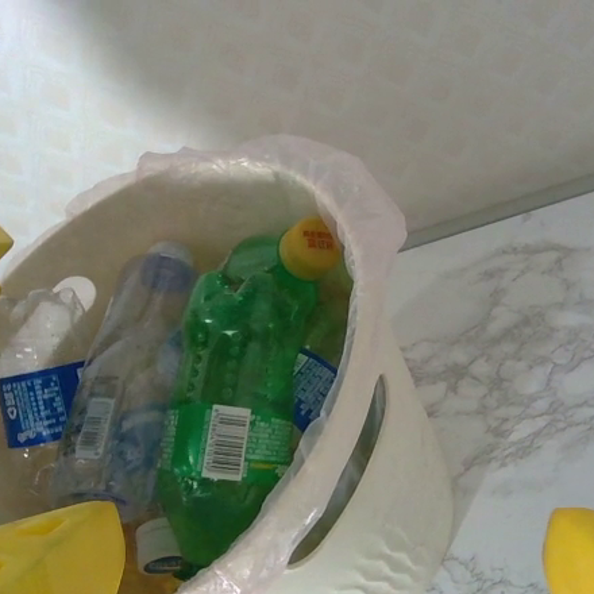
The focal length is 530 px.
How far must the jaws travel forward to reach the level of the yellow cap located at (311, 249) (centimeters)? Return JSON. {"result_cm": 20.1}
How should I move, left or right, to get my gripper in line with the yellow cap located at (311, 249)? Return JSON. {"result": "left"}
